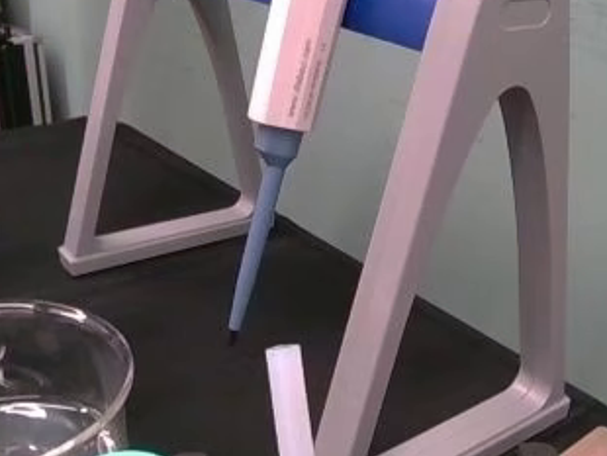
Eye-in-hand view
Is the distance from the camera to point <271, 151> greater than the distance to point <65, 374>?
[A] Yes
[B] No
[A] Yes
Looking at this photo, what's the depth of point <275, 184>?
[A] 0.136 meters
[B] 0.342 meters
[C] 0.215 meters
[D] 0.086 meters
[B] 0.342 meters
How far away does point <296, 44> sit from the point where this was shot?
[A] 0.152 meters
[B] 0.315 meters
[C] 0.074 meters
[B] 0.315 meters
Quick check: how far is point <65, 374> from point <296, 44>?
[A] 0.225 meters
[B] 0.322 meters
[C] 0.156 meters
[C] 0.156 meters
